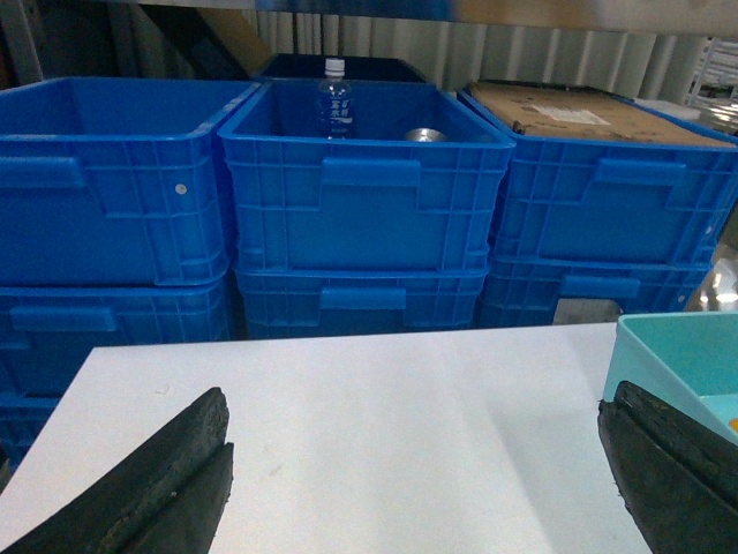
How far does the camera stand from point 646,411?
0.089m

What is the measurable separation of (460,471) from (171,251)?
35.5 centimetres

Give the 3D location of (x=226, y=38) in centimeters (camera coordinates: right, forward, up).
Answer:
(-39.0, 118.6, 64.3)

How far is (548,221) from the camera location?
0.591m

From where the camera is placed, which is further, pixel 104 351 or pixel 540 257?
pixel 540 257

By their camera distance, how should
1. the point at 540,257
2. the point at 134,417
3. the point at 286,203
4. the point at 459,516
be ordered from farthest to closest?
the point at 540,257 → the point at 286,203 → the point at 134,417 → the point at 459,516

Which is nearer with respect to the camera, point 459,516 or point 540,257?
point 459,516

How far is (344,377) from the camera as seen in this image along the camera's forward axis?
0.478 meters

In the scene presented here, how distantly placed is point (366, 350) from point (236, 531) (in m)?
0.231

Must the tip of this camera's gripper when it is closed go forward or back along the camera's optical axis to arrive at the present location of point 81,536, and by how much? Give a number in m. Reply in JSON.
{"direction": "back", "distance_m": 0.039}

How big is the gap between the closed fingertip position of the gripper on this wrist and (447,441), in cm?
33.8

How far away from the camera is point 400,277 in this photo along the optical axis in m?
0.564

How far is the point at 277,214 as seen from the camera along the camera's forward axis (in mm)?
516

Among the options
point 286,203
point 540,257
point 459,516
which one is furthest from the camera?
point 540,257

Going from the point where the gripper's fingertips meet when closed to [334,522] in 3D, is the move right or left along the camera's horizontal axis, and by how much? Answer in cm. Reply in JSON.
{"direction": "left", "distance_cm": 4.1}

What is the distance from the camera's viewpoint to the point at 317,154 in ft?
1.573

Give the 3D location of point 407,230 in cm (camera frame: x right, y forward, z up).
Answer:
(3.3, 54.1, 6.8)

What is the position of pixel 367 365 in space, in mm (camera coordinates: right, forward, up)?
(-13, 498, -81)

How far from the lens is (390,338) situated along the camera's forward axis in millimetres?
537

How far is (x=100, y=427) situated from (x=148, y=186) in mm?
225

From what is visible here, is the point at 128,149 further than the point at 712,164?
No

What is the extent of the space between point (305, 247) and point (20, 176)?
27.4cm

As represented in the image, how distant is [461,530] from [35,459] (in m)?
0.346

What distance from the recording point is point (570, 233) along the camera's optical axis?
0.602 metres

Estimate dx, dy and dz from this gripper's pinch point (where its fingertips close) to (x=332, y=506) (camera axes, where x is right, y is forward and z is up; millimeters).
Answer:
(-44, 254, -142)

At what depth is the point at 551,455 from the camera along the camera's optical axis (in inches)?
15.92

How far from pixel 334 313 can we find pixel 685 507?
518 millimetres
